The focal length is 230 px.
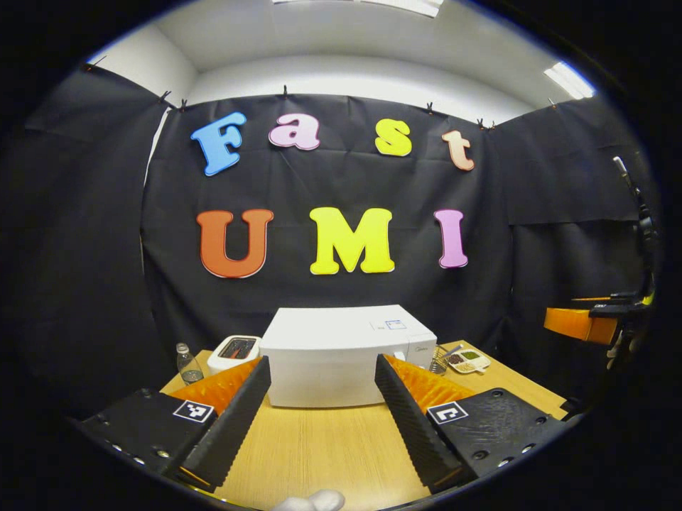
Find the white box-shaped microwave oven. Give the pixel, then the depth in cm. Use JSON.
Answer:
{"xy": [346, 351], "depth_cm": 41.8}

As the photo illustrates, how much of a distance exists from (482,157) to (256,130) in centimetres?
113.7

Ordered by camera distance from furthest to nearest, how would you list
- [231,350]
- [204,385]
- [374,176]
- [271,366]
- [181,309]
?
[374,176], [181,309], [231,350], [271,366], [204,385]

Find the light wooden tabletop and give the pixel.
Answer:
[318,453]

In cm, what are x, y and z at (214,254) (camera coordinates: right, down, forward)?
(-47.1, -0.6, 75.7)

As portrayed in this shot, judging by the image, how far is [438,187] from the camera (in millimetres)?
927

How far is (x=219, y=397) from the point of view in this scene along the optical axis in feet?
0.25

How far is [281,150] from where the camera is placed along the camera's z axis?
819 mm

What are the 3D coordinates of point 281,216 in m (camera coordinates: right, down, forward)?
(-0.224, -0.171, 0.829)

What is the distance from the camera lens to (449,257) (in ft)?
3.03

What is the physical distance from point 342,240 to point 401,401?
81.0cm

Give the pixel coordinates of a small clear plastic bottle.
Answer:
[187, 365]

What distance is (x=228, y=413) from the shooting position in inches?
2.52

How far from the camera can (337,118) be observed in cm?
85.9

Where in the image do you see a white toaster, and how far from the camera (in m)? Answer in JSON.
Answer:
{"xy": [234, 350], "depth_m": 0.492}

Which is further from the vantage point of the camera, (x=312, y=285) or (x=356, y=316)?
(x=312, y=285)

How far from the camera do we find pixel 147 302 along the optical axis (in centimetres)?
62.6

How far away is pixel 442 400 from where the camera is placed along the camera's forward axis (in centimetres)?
7.5

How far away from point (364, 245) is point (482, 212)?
0.62m

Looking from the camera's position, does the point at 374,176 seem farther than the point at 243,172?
Yes

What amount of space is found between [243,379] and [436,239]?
95.4cm
